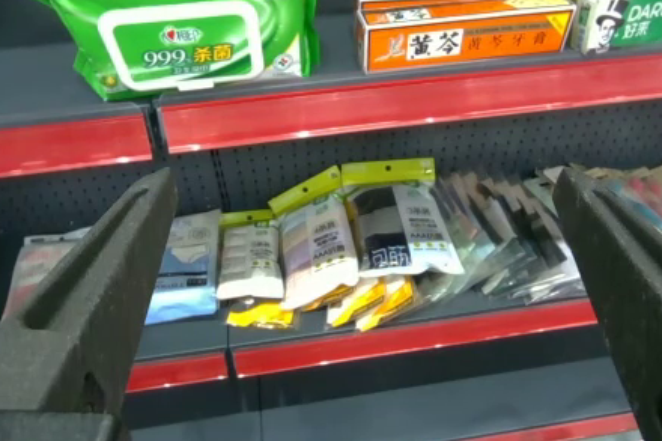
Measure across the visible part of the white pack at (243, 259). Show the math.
Real size ≈ 8.5 cm
Edges: (222, 260), (278, 259)
Size in the image = √((278 - 222)² + (260 - 259)²) = 56 px
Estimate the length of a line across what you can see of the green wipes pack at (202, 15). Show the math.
Real size ≈ 18.5 cm
Edges: (71, 32), (314, 1)
Size in the image = √((314 - 71)² + (32 - 1)²) = 245 px
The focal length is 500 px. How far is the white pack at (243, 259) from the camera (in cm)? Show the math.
Depth = focal length · real size / size in the image = 500 · 8.5 / 56 = 75.9 cm
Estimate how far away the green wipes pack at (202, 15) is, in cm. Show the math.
Depth = focal length · real size / size in the image = 500 · 18.5 / 245 = 37.8 cm
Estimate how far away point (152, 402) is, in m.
0.986
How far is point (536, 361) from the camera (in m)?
1.024
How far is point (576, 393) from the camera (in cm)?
98.6
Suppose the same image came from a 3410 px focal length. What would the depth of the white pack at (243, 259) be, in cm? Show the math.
Depth = focal length · real size / size in the image = 3410 · 8.5 / 56 = 517.6 cm
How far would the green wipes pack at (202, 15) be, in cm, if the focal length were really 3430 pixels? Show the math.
Depth = focal length · real size / size in the image = 3430 · 18.5 / 245 = 259.0 cm
